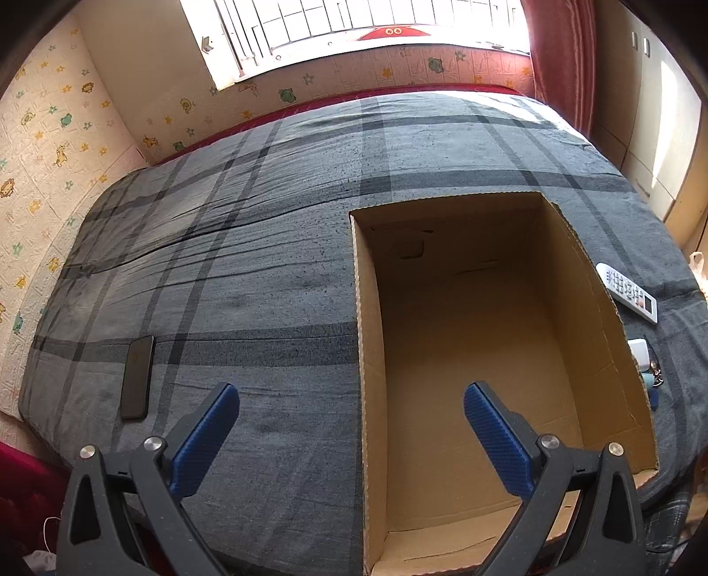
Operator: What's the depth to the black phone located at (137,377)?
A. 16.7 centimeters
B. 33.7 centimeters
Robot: B.
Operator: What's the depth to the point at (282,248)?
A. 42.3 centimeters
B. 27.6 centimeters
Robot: A.
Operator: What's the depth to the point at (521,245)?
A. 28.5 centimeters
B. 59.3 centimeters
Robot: A.
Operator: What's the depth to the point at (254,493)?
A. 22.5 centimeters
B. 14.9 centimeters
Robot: A.
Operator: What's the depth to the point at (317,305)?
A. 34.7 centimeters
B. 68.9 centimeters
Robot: A.
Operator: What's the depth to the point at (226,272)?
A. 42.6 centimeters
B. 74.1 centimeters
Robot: A.
